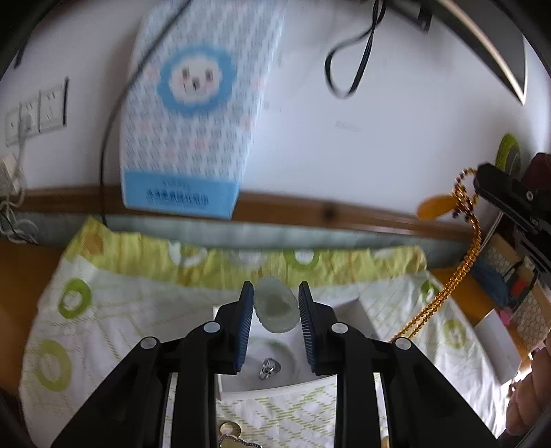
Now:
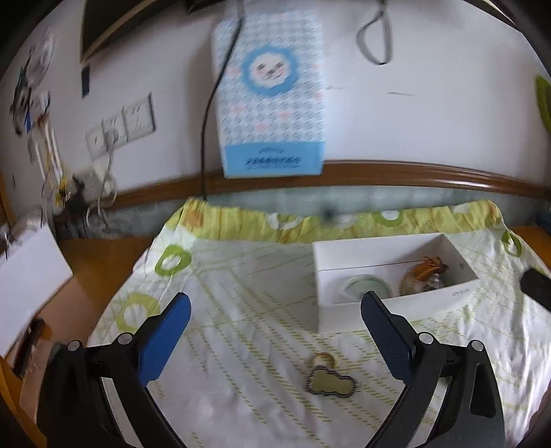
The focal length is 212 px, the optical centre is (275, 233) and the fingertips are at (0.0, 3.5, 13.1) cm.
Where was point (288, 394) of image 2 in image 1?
out of view
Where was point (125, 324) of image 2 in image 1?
[44, 377]
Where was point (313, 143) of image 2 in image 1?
[228, 184]
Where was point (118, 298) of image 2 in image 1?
[31, 346]
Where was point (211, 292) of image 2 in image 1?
[114, 345]
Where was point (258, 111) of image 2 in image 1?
[170, 133]
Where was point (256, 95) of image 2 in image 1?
[171, 112]
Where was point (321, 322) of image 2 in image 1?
[223, 391]
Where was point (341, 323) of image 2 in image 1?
[242, 392]
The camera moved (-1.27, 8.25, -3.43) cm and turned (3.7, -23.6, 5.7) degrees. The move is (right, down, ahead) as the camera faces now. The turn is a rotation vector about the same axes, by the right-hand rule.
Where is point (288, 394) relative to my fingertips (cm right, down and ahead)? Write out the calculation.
In image 1: out of view, so can't triangulate
Depth by eye ≈ 13.9 cm
Right of the camera ≈ 1.1 cm
Down from the camera ≈ 13.3 cm
Offset = (right, down, depth) − fingertips = (1.1, 13.3, 13.9) − (0.0, 3.5, 13.1) = (1.1, 9.8, 0.8) cm
Between the fingers? no
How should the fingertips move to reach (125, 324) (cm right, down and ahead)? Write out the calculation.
In image 1: (44, 377)
Lens distortion: too large to triangulate
Depth by eye ≈ 19.1 cm
Right of the camera ≈ -18.1 cm
Down from the camera ≈ 10.9 cm
Offset = (right, down, depth) − fingertips = (-18.1, 10.9, 19.1) − (0.0, 3.5, 13.1) = (-18.1, 7.4, 6.0) cm
Between the fingers? no
